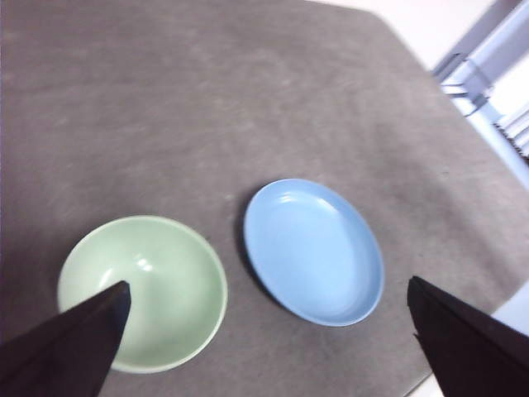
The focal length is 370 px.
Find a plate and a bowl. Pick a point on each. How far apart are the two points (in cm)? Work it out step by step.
Plate: at (315, 251), depth ~ 49.0 cm
Bowl: at (142, 291), depth ~ 36.4 cm
Offset in the image plane ~ 18.4 cm
Depth offset = 49.0 - 36.4 = 12.6 cm
Total distance = sqrt(offset in the image plane**2 + depth offset**2) = sqrt(18.4**2 + 12.6**2) = 22.3 cm
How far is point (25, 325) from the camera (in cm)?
31.3
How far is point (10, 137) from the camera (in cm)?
39.2
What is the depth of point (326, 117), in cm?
68.2
